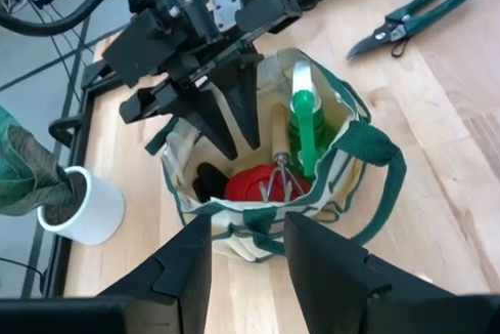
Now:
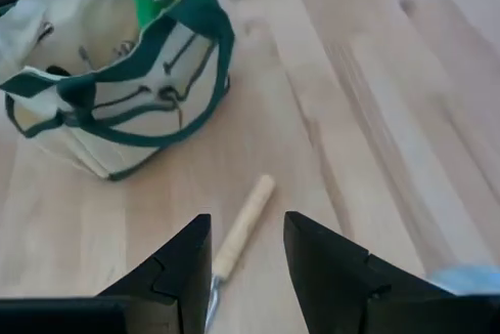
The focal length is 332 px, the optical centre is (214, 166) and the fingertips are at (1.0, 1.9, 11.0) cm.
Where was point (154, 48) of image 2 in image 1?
[324, 177]
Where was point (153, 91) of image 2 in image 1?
[319, 208]
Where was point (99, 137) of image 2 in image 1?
[266, 250]
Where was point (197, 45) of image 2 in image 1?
[353, 162]
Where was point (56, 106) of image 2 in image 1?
[229, 221]
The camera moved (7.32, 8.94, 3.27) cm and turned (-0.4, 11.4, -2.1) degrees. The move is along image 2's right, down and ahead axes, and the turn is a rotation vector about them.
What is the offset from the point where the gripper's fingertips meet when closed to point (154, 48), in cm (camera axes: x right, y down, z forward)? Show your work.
In image 1: (324, 177)
Lens distortion: small
Corrected for the turn = (324, 177) rotated by (0.4, -11.4, 2.1) degrees = (254, 177)
Shift in y = 177 - 48 = 129 px
Pixels from centre = 177 - 166 = 11 px
Depth = (focal length × move down - pixels from centre × move ahead) / shift = (332 × 8.94 - 11 × 3.27) / 129 = (2968.08 - 35.97) / 129 = 2932.11 / 129 = 22.7 cm
Right of the camera = (x - centre x) × depth / focal length = (154 - 214) × 22.7 / 332 = -4.1 cm
Down from the camera = (y - centre y) × depth / focal length = (48 - 166) × 22.7 / 332 = -8.1 cm
Offset = (right, down, depth) - fingertips = (-4.1, -8.1, 22.7) - (1.0, 1.9, 11.0) = (-5.1, -10.0, 11.7) cm
Would closing now pinch that exact spot? no
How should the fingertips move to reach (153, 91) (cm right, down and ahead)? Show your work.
In image 1: (319, 208)
Lens distortion: small
Corrected for the turn = (319, 208) rotated by (0.4, -11.4, 2.1) degrees = (248, 206)
Shift in y = 206 - 91 = 115 px
Pixels from centre = 206 - 166 = 40 px
Depth = (focal length × move down - pixels from centre × move ahead) / shift = (332 × 8.94 - 40 × 3.27) / 115 = (2968.08 - 130.8) / 115 = 2837.28 / 115 = 24.7 cm
Right of the camera = (x - centre x) × depth / focal length = (153 - 214) × 24.7 / 332 = -4.5 cm
Down from the camera = (y - centre y) × depth / focal length = (91 - 166) × 24.7 / 332 = -5.6 cm
Offset = (right, down, depth) - fingertips = (-4.5, -5.6, 24.7) - (1.0, 1.9, 11.0) = (-5.5, -7.5, 13.7) cm
Would closing now pinch that exact spot? no
